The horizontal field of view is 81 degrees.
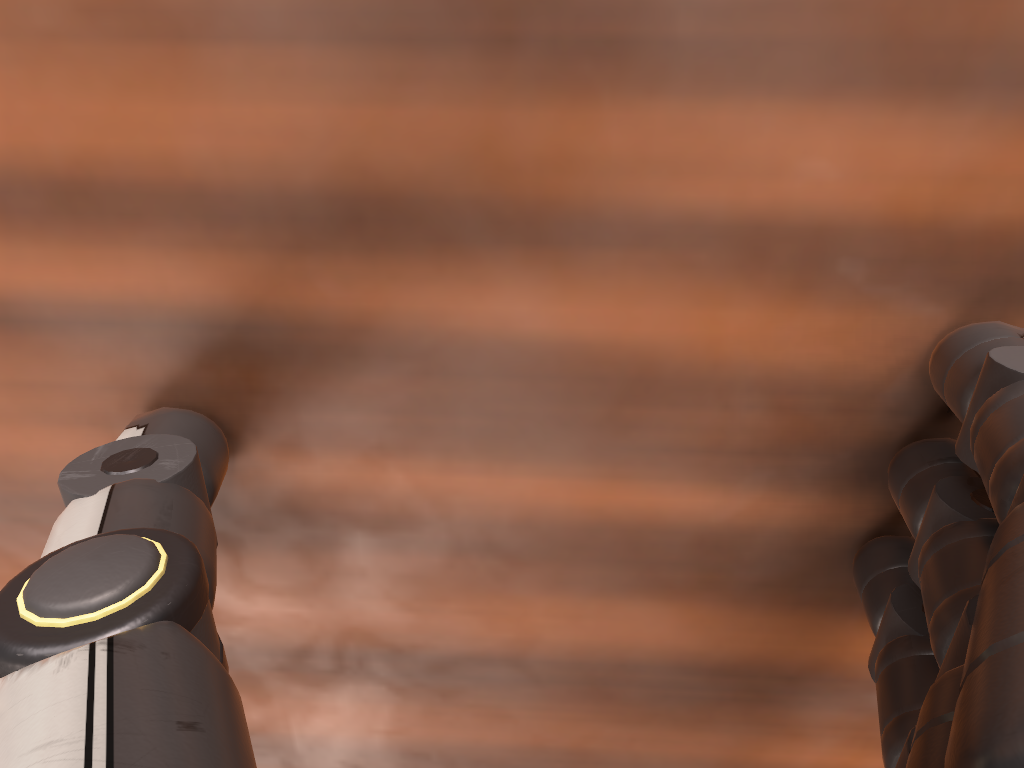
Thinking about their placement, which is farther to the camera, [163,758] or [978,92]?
[978,92]

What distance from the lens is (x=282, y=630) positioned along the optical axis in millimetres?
192

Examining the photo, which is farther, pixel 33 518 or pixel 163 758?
pixel 33 518

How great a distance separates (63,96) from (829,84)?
0.159 m

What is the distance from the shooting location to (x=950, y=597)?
10.5 centimetres

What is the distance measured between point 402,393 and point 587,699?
12.3 centimetres

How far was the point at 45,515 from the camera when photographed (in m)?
0.176

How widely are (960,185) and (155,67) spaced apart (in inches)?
6.72

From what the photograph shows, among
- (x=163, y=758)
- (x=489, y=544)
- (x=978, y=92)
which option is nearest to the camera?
(x=163, y=758)

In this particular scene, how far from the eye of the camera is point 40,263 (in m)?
0.144

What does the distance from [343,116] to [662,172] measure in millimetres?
69

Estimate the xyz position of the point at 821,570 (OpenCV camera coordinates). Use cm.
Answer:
(8.9, 5.3, 17.3)

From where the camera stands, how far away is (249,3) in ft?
0.392

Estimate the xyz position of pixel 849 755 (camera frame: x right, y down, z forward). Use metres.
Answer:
(0.115, 0.127, 0.206)

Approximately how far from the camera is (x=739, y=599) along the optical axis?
0.179m

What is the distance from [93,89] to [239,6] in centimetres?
3.7

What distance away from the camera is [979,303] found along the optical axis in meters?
0.139

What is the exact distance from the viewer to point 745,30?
0.387 ft

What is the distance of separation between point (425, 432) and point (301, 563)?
0.199ft

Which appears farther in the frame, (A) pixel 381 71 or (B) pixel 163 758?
(A) pixel 381 71

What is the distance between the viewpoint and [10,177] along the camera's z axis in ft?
0.446

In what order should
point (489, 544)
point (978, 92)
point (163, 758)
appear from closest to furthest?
1. point (163, 758)
2. point (978, 92)
3. point (489, 544)

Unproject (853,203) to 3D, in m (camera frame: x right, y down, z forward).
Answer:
(0.074, -0.039, 0.131)
